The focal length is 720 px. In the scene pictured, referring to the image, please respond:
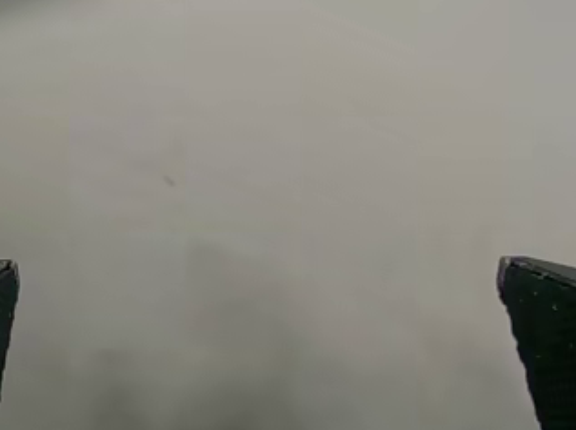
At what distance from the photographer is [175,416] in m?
0.139

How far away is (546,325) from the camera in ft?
0.321

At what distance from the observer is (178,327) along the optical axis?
154mm

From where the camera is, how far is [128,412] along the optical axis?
0.137 metres

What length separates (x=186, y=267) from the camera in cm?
16.7

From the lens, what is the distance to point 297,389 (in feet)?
0.488

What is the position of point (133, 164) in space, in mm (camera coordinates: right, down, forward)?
(-43, -14, 194)

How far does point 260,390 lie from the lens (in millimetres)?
147

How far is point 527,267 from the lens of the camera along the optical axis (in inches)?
4.05

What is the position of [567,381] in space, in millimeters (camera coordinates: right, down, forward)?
(33, 20, 92)

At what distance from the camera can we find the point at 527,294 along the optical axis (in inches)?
4.03
